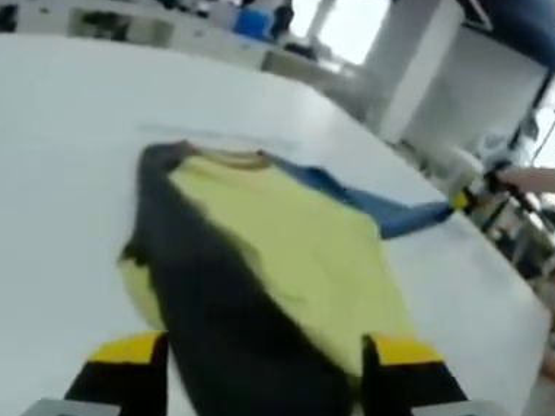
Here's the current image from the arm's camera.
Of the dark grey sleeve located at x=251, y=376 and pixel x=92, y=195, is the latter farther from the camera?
yes
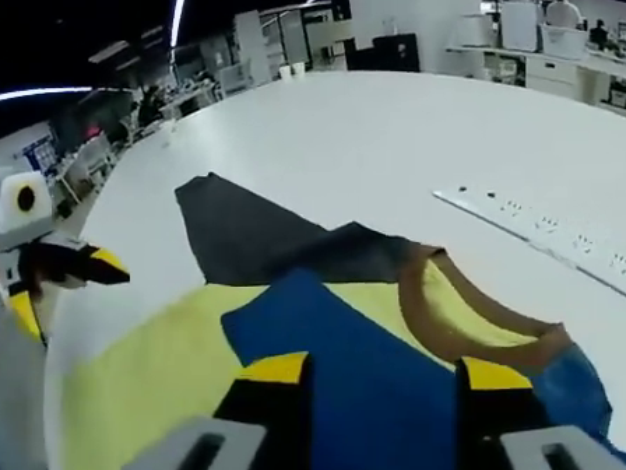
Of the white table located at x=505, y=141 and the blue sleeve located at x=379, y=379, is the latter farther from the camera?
no
